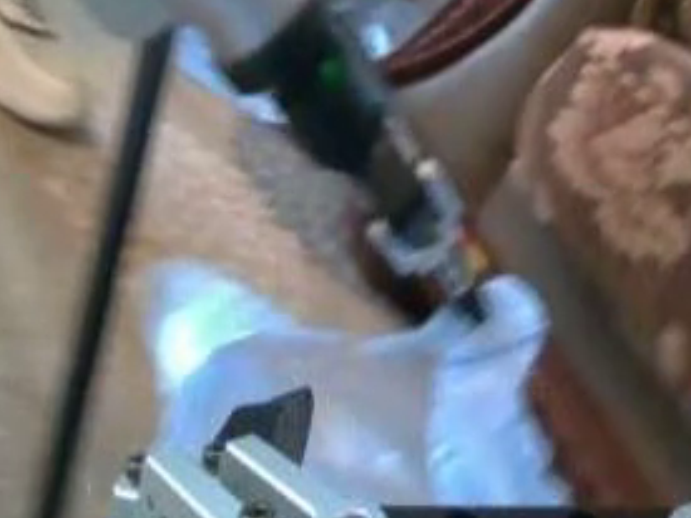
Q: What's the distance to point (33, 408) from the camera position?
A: 69.2cm.
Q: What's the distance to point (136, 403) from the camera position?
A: 76.8cm.
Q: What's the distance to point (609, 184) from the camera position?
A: 80.9cm.
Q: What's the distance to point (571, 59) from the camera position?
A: 87.6cm.
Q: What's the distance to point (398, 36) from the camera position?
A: 113.8cm.
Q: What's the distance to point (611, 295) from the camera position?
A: 80.1cm.
